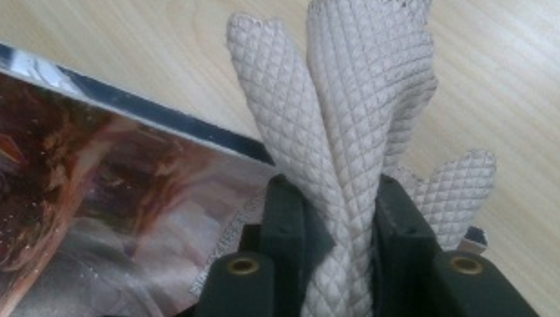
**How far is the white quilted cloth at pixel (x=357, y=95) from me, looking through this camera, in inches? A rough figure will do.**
4 inches

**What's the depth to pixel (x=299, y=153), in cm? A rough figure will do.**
8 centimeters

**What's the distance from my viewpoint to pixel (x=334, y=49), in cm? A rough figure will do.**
9 centimeters

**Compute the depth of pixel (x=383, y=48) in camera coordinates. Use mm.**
93 millimeters

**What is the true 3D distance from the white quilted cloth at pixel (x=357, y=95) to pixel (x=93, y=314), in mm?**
116 millimeters

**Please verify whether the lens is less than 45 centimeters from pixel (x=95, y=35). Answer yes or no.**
yes

